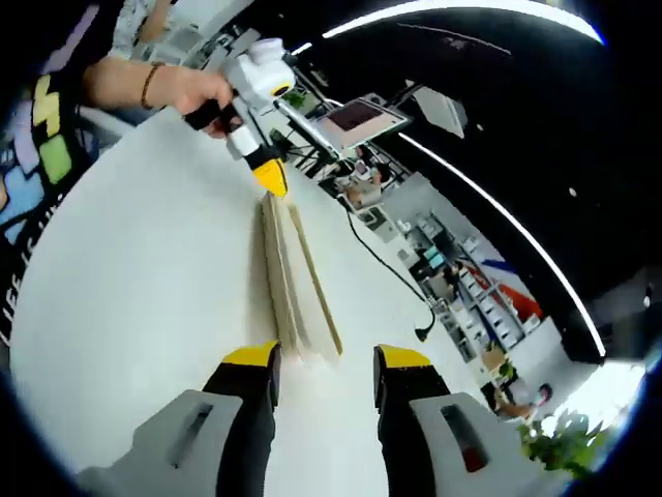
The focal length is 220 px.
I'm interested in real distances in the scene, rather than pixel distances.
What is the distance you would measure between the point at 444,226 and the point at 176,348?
5.543 meters

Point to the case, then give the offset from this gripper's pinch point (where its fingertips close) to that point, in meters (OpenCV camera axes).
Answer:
[295,285], offset (-0.039, -0.024, 0.056)

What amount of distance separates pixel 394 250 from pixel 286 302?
137.75 inches

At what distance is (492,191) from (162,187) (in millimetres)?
4352

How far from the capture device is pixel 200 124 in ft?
0.686

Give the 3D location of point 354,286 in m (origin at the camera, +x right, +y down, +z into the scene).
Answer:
(0.043, 0.063, 0.359)

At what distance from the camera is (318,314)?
0.575 feet

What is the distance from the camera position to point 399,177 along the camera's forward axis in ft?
17.994

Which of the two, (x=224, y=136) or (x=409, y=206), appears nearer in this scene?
(x=224, y=136)

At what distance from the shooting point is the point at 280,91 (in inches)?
8.45

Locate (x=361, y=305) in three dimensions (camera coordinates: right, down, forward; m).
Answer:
(0.051, 0.088, 0.324)

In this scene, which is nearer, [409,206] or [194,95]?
[194,95]

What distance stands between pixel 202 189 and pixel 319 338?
187mm

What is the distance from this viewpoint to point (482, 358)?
1.874 meters

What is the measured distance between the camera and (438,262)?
3.478 metres

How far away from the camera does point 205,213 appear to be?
7.16 inches

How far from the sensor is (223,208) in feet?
0.696

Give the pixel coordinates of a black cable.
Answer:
[391,267]

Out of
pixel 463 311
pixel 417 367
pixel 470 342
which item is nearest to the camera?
pixel 417 367
